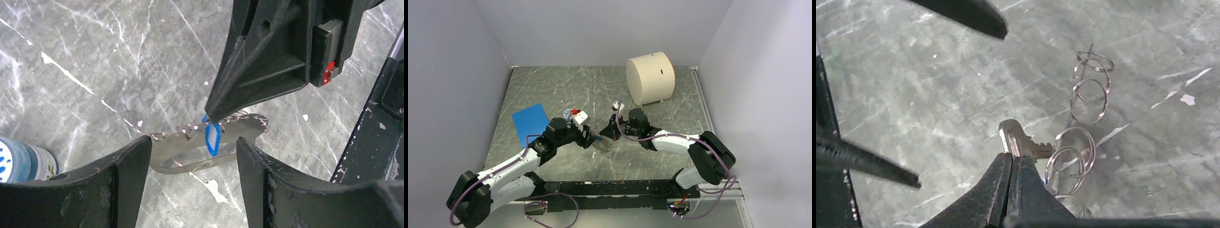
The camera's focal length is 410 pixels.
[request] Estimate how far from the lens the point at [990, 128] is.
[reply] 30.0 centimeters from the camera.
[request] how far is the point at [928, 112] from the point at [1005, 201] in real life
[reply] About 24.7 centimeters, straight-line.
[request] Quick one: depth of the point at [1060, 47]?
[reply] It's about 29.3 centimeters away.
[request] How far is the point at [1216, 176] away from the point at [1060, 47]?
[reply] approx 13.5 centimeters
[request] How far away from the viewer does the point at [1005, 201] sit?
[reply] That's 9.9 centimeters.
[request] Looking from the camera, how much further away is the point at [1216, 176] than the point at [1039, 214]?
[reply] By about 12.9 centimeters.
[request] Is the point at [1104, 148] more in the foreground than the point at [928, 112]? Write 1 for yes and 0 for no.
[reply] 1
